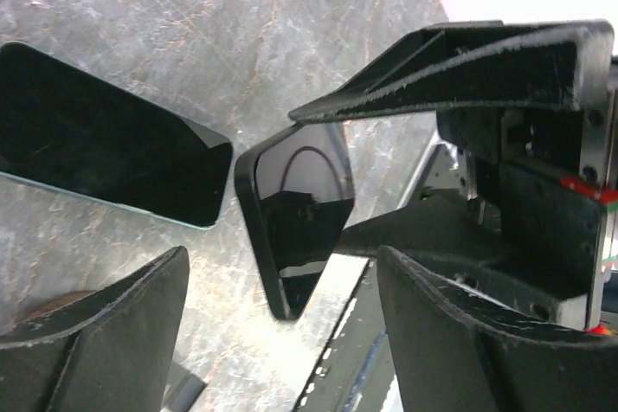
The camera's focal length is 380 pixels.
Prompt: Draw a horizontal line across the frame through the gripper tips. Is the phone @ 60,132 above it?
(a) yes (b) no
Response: a

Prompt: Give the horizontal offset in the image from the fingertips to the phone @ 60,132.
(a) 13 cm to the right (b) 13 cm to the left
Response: b

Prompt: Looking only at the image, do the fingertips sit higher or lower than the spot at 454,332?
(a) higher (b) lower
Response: a

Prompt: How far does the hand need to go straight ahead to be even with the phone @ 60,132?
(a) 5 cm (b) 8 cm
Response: b

